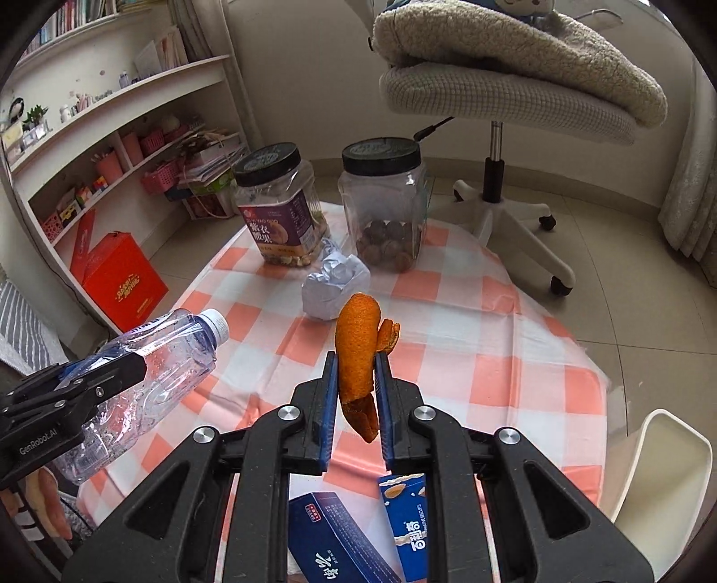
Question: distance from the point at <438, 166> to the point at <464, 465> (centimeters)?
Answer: 122.5 cm

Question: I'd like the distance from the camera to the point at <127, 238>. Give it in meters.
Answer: 0.682 m

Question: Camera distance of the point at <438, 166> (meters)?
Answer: 1.077 m

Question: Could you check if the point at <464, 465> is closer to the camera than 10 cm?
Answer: yes

